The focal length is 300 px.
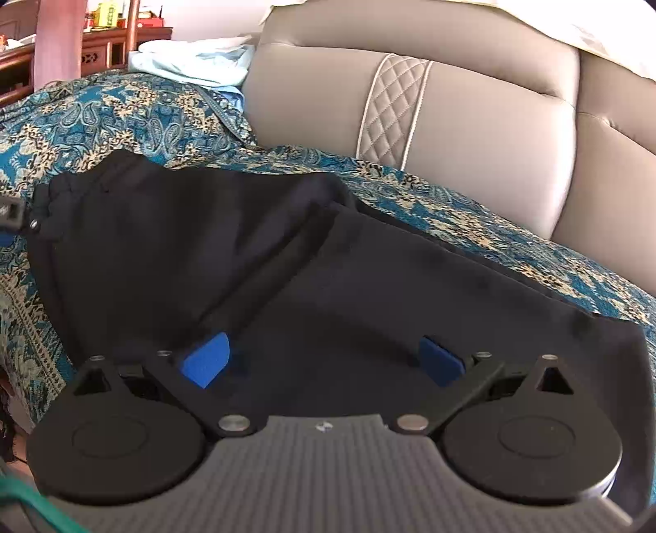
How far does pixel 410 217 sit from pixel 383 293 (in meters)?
0.147

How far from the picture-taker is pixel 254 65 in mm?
554

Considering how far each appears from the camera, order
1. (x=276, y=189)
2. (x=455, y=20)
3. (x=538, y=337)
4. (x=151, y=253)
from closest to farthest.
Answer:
(x=538, y=337) < (x=151, y=253) < (x=276, y=189) < (x=455, y=20)

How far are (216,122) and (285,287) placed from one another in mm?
470

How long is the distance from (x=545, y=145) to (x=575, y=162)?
0.071 metres

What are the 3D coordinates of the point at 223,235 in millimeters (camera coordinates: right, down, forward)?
(-72, -18, 210)

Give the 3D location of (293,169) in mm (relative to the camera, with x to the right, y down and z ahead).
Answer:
(-43, -129, 415)

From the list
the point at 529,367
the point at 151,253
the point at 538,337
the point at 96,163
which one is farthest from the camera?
the point at 96,163

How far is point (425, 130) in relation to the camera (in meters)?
0.429

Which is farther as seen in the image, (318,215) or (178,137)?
(178,137)

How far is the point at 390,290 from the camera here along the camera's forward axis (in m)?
0.182

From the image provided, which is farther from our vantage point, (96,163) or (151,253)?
(96,163)

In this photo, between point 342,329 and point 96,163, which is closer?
point 342,329

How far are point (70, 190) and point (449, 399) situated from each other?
1.314 ft

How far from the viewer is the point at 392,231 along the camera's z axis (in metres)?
0.213

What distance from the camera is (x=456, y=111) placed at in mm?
405

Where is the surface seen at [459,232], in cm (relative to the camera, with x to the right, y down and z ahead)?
(13.6, -2.9, 28.8)

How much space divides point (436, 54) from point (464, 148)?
7.53 inches

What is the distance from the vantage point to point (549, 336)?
0.157 meters

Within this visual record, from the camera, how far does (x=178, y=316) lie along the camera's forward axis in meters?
0.163

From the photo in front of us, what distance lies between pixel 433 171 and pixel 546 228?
8.52 inches

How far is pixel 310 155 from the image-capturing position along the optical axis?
50.1 cm

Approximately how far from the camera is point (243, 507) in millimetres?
35
